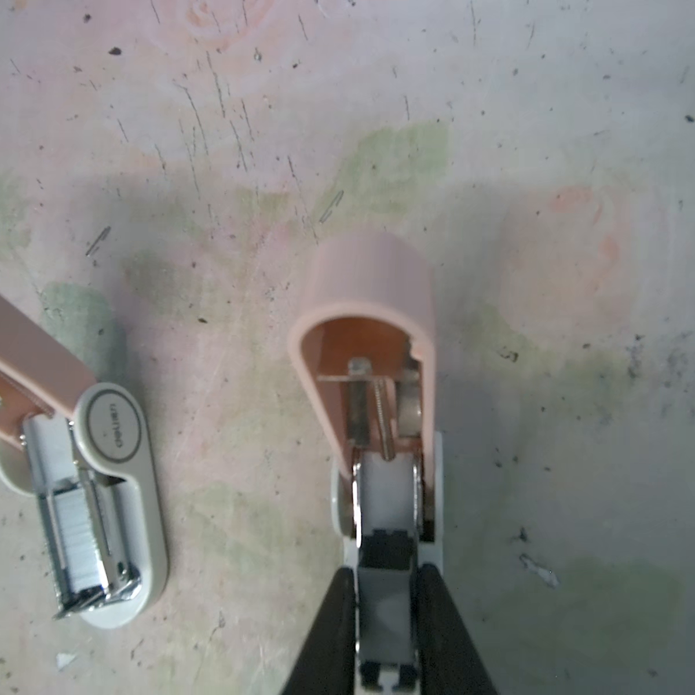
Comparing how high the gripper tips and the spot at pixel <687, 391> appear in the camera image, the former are lower.
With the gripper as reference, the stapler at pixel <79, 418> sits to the left.
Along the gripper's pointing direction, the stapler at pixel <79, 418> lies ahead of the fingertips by 2.8 centimetres.
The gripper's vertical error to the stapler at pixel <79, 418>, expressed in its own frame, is 2.7 centimetres up.
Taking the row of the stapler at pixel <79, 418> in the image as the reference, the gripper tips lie below it.
